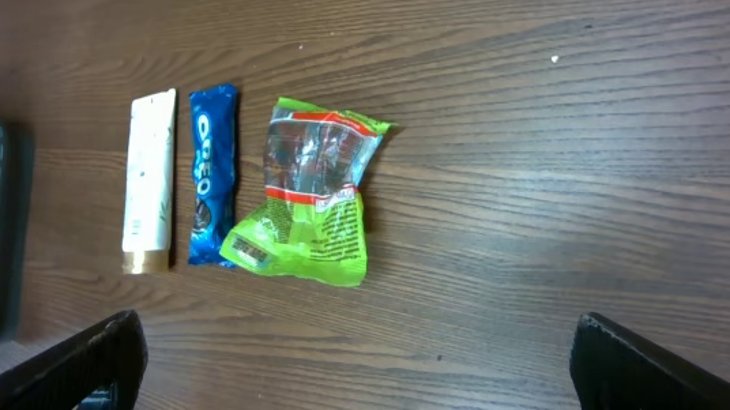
Prompt: tcp to the green crinkled plastic snack bag at (x=300, y=236) along the approach axis, how far
Give it in cm. Tell me briefly.
Response: Something like 26.0 cm.

Prompt: Which side of the fingers is the blue Oreo pack at (x=213, y=101) on, and how far over? Give it in cm. Tell me briefly.
Response: Approximately 15.4 cm to the left.

Prompt: Operator check: the green crinkled plastic snack bag at (x=300, y=236) left or right of TCP? Tell me briefly.
Response: Left, that's it.

Prompt: Is the blue Oreo pack at (x=213, y=101) still farther away than 20 cm along the line the tool tip is pointing? (Y/N)
Response: Y

